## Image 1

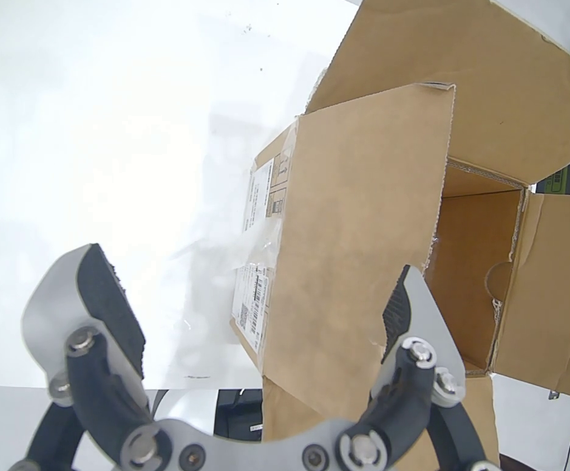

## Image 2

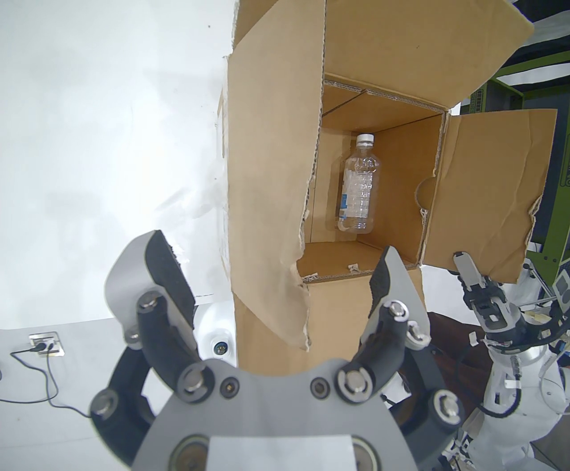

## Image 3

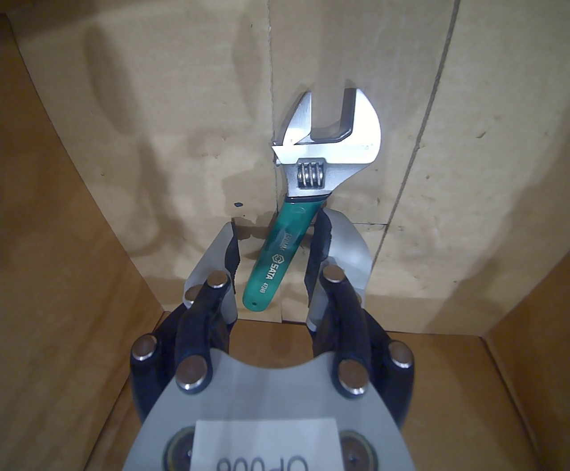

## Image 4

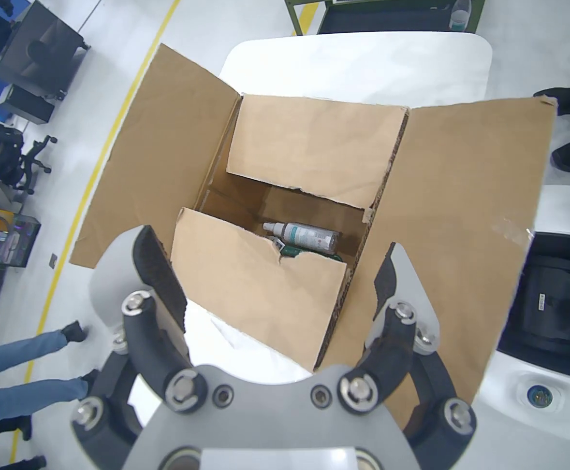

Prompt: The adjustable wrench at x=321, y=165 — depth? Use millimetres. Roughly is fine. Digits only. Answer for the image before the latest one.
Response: 92

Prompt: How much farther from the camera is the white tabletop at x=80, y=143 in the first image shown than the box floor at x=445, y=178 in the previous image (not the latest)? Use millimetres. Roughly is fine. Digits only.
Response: 235

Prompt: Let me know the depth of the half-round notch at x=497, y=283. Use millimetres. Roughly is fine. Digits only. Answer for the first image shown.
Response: 377

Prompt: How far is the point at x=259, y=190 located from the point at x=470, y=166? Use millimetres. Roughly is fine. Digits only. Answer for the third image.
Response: 98

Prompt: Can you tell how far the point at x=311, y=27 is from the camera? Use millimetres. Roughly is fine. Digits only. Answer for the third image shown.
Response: 69

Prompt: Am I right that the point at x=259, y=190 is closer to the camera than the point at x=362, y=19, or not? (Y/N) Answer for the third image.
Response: N.

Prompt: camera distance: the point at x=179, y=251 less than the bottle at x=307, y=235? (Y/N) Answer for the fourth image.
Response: Y.

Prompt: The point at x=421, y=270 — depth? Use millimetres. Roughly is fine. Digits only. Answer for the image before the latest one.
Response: 132

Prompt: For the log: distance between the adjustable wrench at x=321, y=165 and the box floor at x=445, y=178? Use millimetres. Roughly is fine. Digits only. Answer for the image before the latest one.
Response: 60

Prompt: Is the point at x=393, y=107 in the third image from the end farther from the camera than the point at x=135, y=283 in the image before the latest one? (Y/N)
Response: Y.

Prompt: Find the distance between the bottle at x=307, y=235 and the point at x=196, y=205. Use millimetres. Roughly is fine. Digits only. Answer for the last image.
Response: 183

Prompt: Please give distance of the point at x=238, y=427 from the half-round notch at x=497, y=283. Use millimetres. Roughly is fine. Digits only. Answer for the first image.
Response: 749

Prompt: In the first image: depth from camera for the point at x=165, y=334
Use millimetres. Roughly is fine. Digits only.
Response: 370

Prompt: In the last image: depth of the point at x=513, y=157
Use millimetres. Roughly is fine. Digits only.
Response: 170

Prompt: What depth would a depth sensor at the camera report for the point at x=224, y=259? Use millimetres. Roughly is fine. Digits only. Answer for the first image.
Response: 396

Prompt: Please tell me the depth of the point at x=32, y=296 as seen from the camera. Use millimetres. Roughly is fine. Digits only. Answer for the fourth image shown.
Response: 1967

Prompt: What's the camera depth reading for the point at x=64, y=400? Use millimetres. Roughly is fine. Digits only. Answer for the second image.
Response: 882

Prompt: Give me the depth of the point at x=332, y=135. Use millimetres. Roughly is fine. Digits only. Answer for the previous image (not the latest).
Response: 89

